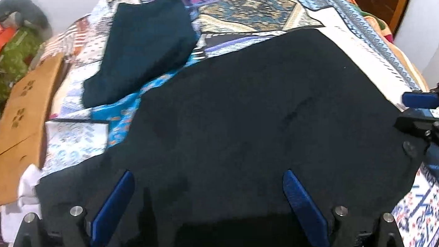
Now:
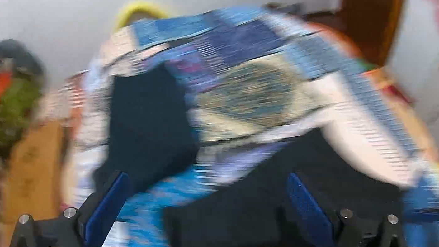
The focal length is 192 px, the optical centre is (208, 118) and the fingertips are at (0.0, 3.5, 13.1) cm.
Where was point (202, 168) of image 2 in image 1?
[198, 52]
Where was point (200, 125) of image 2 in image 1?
[199, 25]
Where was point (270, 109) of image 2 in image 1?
[269, 20]
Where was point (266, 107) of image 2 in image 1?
[265, 18]
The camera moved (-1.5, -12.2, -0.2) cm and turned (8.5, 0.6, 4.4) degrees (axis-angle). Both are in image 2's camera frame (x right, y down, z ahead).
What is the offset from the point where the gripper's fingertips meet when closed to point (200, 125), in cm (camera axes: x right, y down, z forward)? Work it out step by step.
Match in image 1: (199, 25)
Lens distortion: too large to triangulate
Estimated depth ≈ 32.0 cm
Right of the camera = (x - centre x) · depth / focal length = (200 - 208) · 32.0 / 192 = -1.3 cm
Down from the camera = (y - centre y) · depth / focal length = (125 - 118) · 32.0 / 192 = 1.2 cm
Offset = (right, down, depth) - fingertips = (-1.3, 1.2, 32.0) - (0.0, 3.5, 13.1) = (-1.3, -2.3, 18.9) cm
Between the fingers? no
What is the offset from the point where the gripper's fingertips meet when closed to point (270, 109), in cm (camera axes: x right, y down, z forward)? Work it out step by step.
Match in image 1: (269, 20)
Lens distortion: too large to triangulate
Estimated depth ≈ 32.8 cm
Right of the camera ≈ 11.0 cm
Down from the camera ≈ -1.6 cm
Offset = (right, down, depth) - fingertips = (11.0, -1.6, 32.8) - (0.0, 3.5, 13.1) = (11.0, -5.1, 19.7) cm
Between the fingers? no
